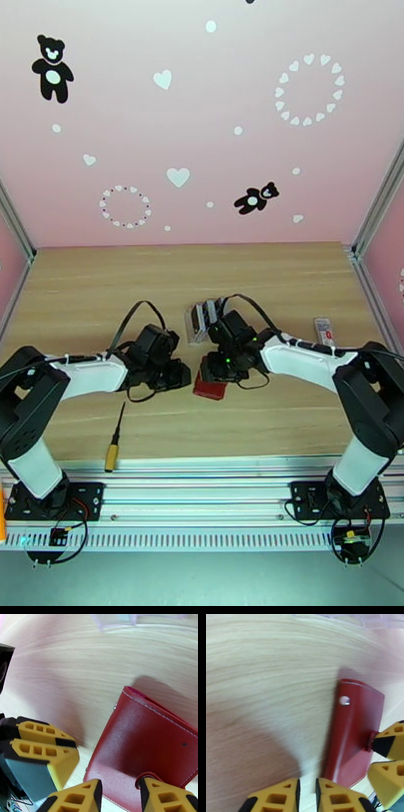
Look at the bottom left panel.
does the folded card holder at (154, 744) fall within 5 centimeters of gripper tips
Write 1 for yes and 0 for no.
1
